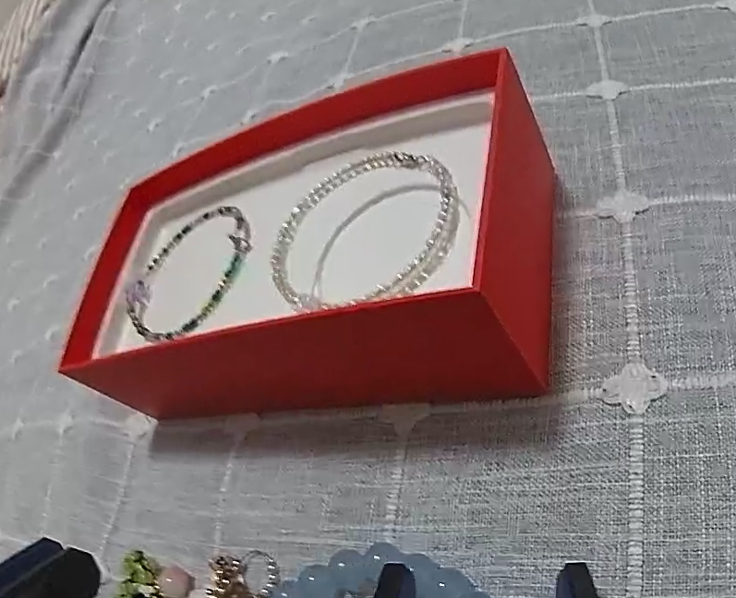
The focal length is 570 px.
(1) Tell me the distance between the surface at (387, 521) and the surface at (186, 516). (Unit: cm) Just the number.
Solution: 9.0
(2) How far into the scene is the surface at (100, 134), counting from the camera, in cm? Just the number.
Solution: 58.8
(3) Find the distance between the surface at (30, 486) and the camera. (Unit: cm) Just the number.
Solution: 27.8
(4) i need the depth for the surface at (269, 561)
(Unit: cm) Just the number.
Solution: 16.9
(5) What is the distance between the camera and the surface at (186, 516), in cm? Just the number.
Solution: 20.0
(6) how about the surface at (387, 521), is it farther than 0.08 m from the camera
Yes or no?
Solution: Yes.
